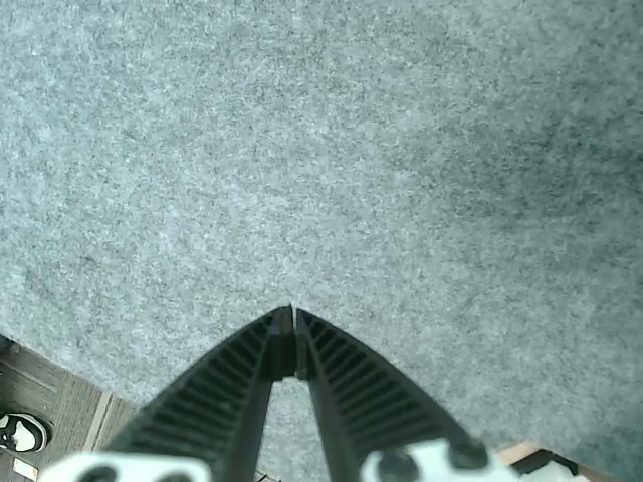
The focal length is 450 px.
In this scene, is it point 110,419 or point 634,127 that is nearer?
point 634,127

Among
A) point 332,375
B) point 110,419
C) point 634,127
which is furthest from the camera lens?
point 110,419

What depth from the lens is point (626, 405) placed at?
0.23m

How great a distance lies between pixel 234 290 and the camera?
26.5 centimetres

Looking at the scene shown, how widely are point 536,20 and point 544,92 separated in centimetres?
3.3

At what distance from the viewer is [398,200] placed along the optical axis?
9.35 inches

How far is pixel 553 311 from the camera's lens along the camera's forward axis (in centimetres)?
22.9

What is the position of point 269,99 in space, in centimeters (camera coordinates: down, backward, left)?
(-7.6, -24.5, 2.7)

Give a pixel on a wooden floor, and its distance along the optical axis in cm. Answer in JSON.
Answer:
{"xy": [50, 407], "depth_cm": 123.4}

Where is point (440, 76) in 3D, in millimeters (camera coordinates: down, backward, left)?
(-81, -225, -60)

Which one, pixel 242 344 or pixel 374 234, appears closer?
pixel 242 344

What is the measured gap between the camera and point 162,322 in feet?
0.91

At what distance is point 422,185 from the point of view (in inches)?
9.20

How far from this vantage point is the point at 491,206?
0.748 ft

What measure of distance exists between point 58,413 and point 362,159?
135.6 centimetres

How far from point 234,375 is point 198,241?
174 millimetres

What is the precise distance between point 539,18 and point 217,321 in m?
0.23

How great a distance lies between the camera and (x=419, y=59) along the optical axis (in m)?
0.23
